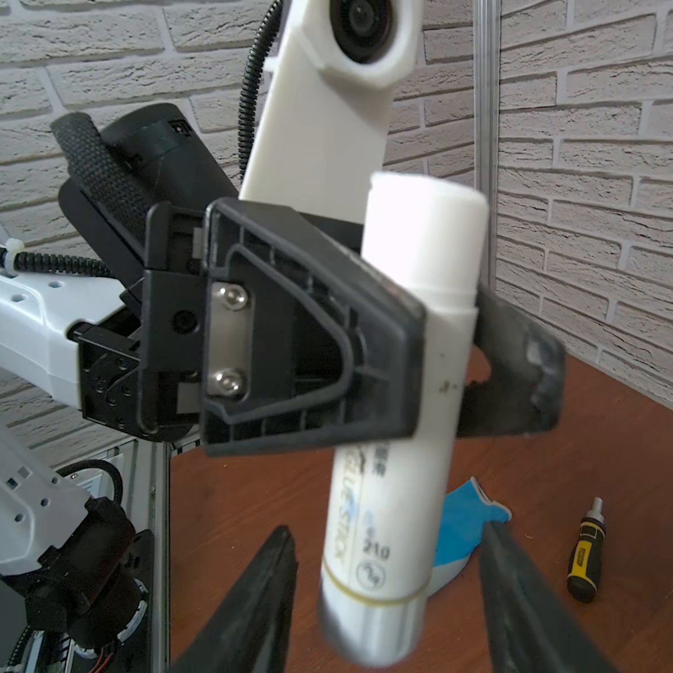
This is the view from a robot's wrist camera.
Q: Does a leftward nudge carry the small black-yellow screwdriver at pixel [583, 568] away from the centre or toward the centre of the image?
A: Toward the centre.
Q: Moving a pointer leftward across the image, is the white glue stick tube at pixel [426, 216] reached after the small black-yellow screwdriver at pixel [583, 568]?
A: Yes.
